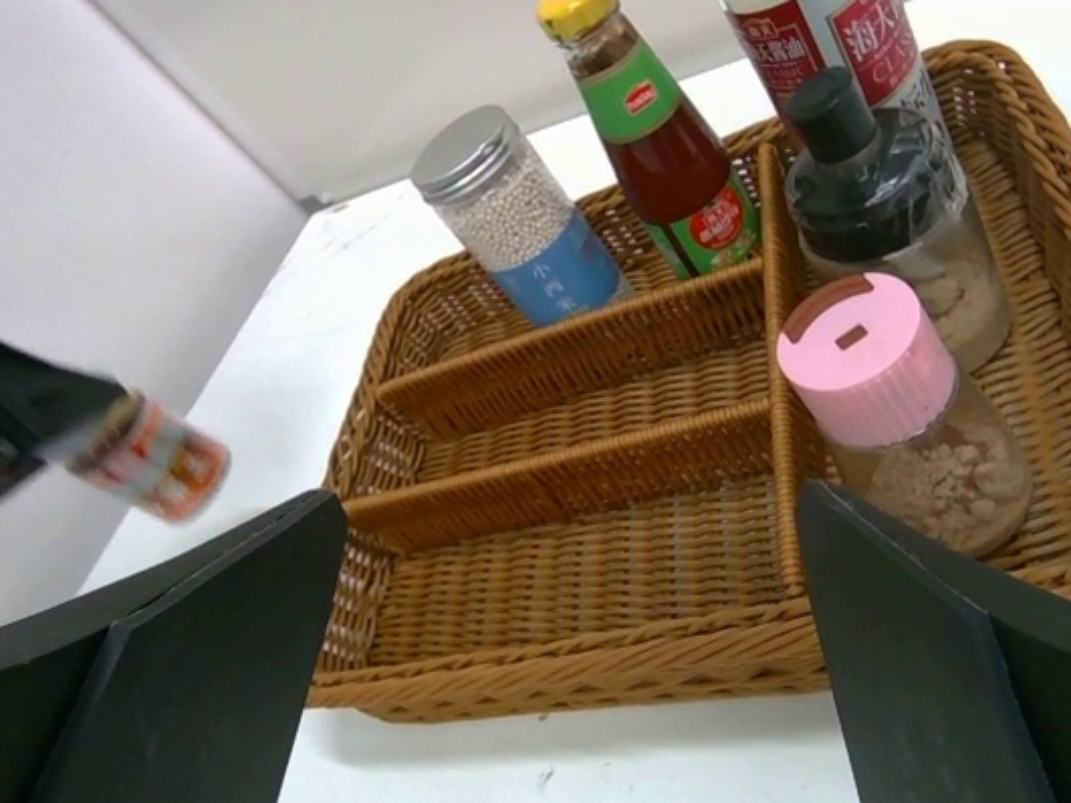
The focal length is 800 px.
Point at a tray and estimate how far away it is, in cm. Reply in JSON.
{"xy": [571, 493], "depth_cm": 39.0}
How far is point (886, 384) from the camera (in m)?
0.23
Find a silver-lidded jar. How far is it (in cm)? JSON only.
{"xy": [481, 172], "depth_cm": 36.9}
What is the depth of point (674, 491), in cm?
38.0
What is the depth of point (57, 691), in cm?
7.1
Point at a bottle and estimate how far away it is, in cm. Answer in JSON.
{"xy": [674, 170], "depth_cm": 35.4}
